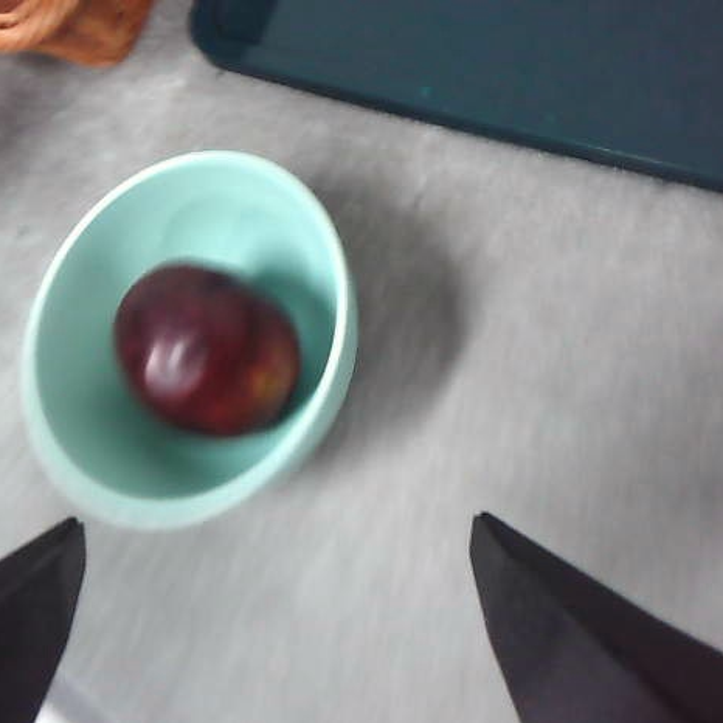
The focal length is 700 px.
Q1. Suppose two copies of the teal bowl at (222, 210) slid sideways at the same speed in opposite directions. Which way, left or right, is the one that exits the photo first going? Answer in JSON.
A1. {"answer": "left"}

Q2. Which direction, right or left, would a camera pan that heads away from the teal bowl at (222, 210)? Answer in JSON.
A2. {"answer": "right"}

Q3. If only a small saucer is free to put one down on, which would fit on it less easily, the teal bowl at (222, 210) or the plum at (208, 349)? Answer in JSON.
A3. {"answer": "the teal bowl"}

